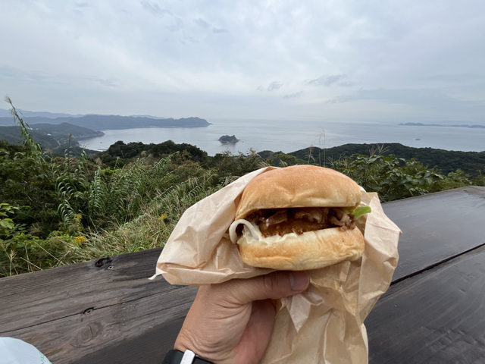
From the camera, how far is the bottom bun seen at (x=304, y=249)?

20.9 centimetres.

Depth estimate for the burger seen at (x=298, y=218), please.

24.0 centimetres.

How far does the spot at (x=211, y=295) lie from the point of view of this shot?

20.7 centimetres.

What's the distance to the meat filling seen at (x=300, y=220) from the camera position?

24.0 centimetres.

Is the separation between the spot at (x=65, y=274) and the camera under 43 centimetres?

Yes.

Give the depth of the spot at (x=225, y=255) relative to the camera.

23.3 centimetres.

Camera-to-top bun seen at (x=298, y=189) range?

21.7 centimetres.

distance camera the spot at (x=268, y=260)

20.6 centimetres.

